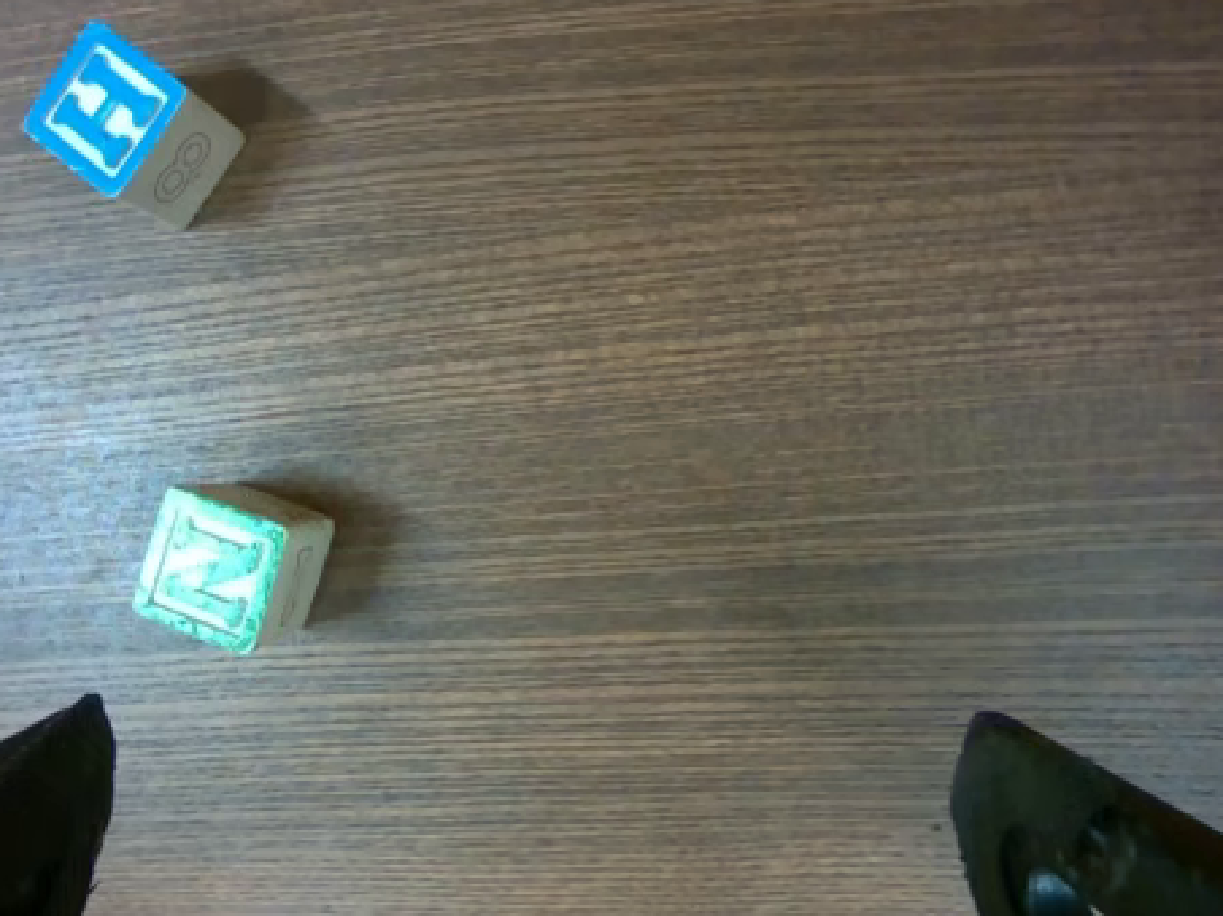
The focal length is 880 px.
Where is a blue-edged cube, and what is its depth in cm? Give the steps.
Position in the image: (149, 147)
Opposite edges: (92, 186), (171, 80)
Size in pixels = √((171 − 92)² + (186 − 80)²) = 132 px
Real size ≈ 2.9 cm
Depth = focal length × real size / size in pixels = 880 × 2.9 / 132 = 19.3 cm
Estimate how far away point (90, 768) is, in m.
0.091
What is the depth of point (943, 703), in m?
0.197
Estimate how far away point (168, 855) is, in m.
0.220
